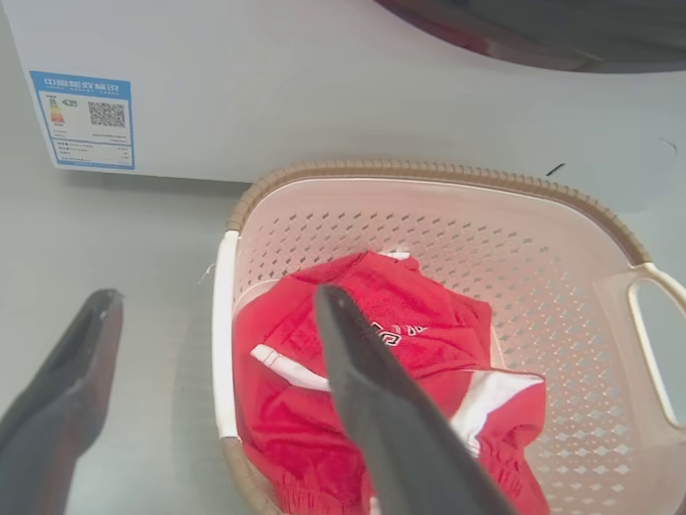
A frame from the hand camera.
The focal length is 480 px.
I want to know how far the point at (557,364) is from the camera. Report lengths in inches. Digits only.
16.9
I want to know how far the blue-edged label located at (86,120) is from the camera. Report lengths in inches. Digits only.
13.4
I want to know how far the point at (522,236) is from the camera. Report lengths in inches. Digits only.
16.6
